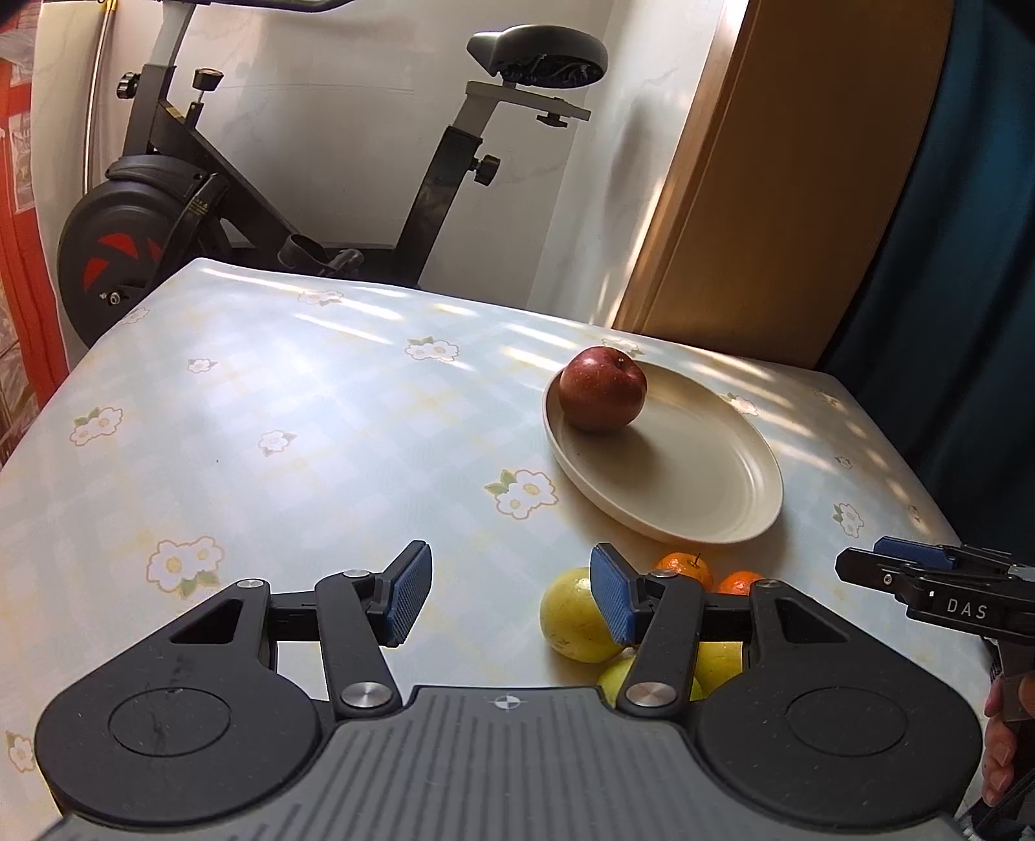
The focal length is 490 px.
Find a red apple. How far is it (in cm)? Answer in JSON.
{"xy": [601, 389], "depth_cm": 31.9}
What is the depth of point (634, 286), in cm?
57.7
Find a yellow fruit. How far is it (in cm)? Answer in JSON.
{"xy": [573, 626], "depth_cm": 20.4}
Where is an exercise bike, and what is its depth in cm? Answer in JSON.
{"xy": [167, 196], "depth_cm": 61.5}
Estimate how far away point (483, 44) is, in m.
0.544
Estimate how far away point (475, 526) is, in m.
0.277
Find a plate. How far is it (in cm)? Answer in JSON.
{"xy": [687, 474], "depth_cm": 35.0}
